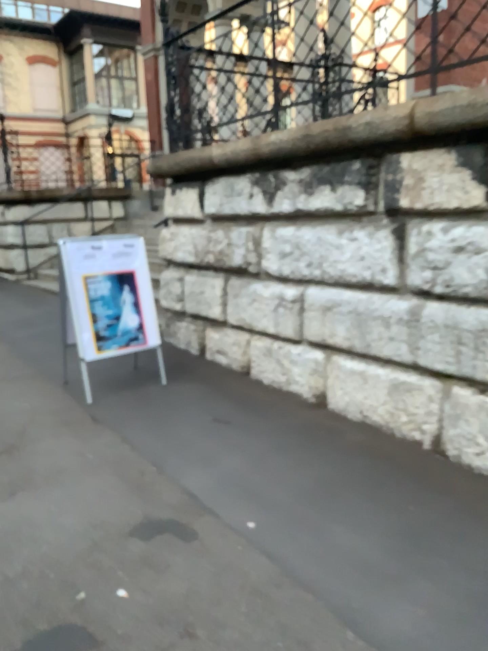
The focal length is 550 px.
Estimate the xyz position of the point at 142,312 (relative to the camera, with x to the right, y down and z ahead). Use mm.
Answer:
(-778, -43, 4250)

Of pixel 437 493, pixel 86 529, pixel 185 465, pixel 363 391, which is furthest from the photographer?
pixel 363 391

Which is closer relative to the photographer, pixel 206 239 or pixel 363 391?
pixel 363 391

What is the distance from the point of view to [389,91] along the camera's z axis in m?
3.21

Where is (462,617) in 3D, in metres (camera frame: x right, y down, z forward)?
(0.76, 1.04, 1.90)

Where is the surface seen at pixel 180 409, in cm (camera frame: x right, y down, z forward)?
(-43, 63, 382)

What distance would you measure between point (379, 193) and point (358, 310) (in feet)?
2.38

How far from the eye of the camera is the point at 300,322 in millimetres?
3895

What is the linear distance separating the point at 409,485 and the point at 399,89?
2.18 m

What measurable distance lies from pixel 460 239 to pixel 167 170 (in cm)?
293

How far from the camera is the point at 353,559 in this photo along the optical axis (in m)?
2.20

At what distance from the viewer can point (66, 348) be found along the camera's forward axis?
434 cm

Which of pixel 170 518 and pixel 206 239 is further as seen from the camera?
pixel 206 239

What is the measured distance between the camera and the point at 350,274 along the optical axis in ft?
11.5

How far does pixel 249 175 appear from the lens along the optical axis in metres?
4.32

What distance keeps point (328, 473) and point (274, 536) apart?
62 centimetres

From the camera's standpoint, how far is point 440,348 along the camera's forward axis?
9.88 ft

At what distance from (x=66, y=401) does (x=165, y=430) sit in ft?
3.07

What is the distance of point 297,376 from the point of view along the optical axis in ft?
13.0

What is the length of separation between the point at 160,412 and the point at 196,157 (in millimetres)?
2186

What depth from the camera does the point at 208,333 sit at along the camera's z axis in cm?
488

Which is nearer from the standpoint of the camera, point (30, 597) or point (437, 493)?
point (30, 597)

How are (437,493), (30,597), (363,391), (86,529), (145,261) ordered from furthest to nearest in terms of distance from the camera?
(145,261)
(363,391)
(437,493)
(86,529)
(30,597)
